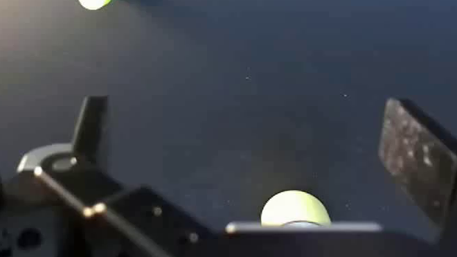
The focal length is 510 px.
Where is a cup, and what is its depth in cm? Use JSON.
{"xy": [287, 206], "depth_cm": 62.8}
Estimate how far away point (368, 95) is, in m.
0.63
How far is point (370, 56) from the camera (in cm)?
61.6
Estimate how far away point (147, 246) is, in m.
0.08
